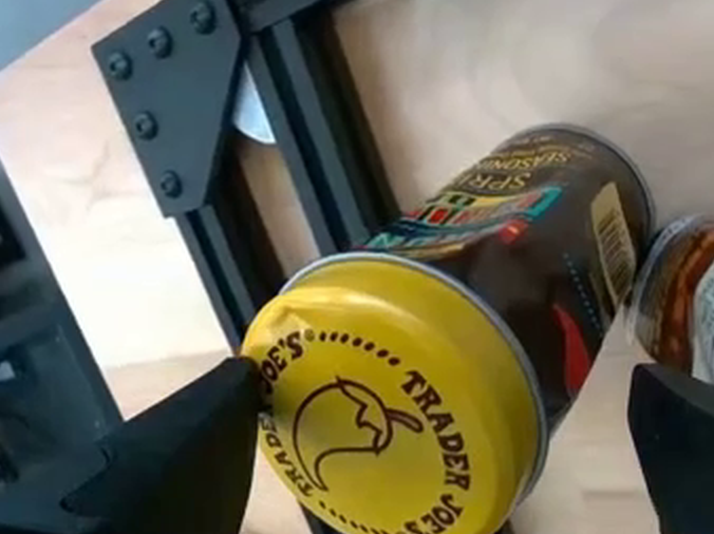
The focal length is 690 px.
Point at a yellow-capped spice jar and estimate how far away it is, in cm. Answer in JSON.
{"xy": [421, 345], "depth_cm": 8.9}
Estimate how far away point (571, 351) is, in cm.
11.0
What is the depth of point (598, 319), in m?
0.125
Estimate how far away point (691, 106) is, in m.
0.162
